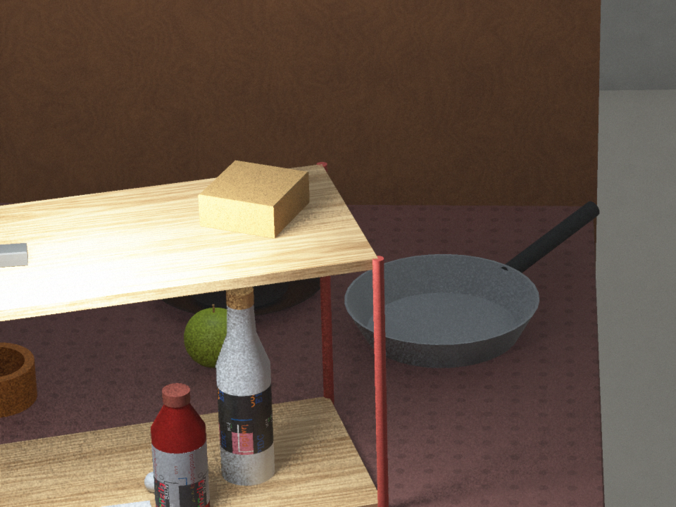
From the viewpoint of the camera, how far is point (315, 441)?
3.156 meters

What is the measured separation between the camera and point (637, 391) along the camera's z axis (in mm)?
5109

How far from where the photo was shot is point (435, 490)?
3.077m

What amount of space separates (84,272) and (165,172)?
1.058 metres

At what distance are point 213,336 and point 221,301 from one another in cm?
19.3

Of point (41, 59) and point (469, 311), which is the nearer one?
point (469, 311)

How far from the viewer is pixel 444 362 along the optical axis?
3317 mm

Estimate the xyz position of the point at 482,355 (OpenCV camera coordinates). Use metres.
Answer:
(0.174, 0.123, 3.323)

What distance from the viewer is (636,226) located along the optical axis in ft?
18.774

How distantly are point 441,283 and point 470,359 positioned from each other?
198mm

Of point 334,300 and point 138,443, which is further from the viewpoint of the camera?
point 334,300

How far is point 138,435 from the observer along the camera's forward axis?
10.425 ft

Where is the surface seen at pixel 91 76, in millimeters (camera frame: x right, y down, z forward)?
(-347, -249, 3876)

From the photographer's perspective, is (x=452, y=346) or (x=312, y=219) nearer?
(x=312, y=219)

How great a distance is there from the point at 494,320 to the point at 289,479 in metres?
0.453

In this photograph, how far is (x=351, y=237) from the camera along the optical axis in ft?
9.661

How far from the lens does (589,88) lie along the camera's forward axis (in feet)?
12.581
